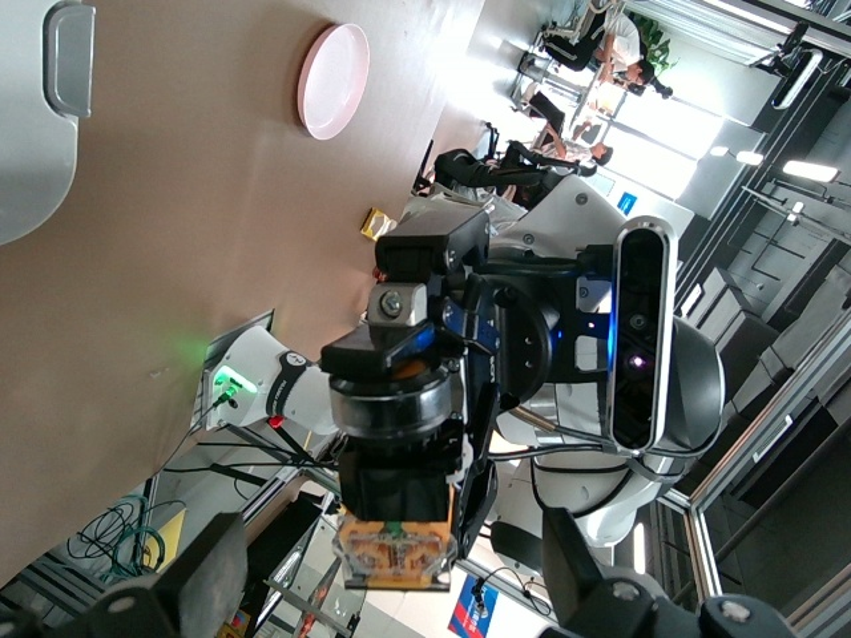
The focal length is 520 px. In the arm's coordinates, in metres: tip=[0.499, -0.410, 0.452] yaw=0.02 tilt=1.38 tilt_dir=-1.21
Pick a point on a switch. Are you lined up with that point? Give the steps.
Switch: at (69, 61)
Spot straight below the gripper: left of the picture
Gap right in the picture ≈ 0.122 m
Gap up in the picture ≈ -0.068 m
Picture right, in the arm's axes = (cos(yaw), sin(yaw)) = (cos(0.02), sin(0.02)) = (1.000, 0.020)
Picture up, in the arm's axes = (-sin(yaw), cos(yaw)) = (-0.020, 1.000)
Move = gap right × picture right + gap up × picture up = 0.122 × (1.000, 0.020) + (-0.068) × (-0.020, 1.000) = (0.123, -0.066) m
Goal = tip + move = (0.499, -0.410) + (0.123, -0.066) = (0.622, -0.476) m
Length of the move = √(0.123² + (-0.066)²) = 0.140 m
Lined up (within 0.02 m)? 0.140 ≥ 0.02, so no
